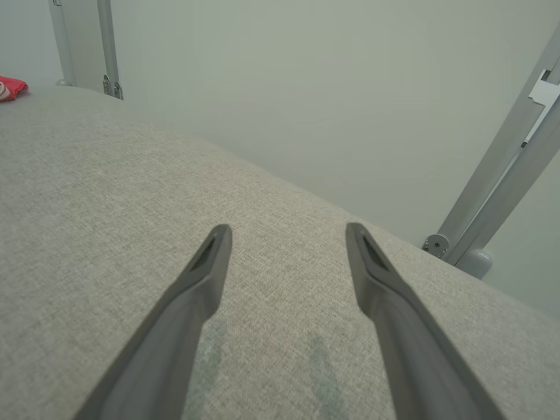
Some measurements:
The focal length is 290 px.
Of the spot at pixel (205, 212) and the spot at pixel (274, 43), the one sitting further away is the spot at pixel (274, 43).
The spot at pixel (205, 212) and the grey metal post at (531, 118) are 43.0cm apart.
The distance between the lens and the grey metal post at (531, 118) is 36.5cm.
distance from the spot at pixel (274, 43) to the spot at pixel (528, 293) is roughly 60.5cm
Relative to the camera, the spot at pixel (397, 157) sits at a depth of 48.0cm.
